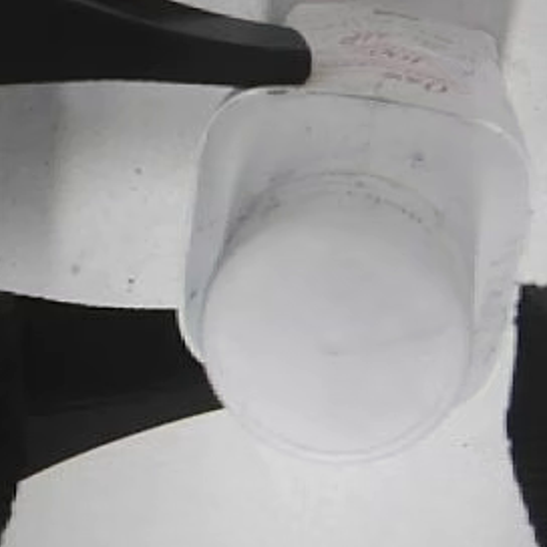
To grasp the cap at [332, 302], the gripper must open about 3.6 cm.
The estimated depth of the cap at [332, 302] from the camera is 13.3 cm.
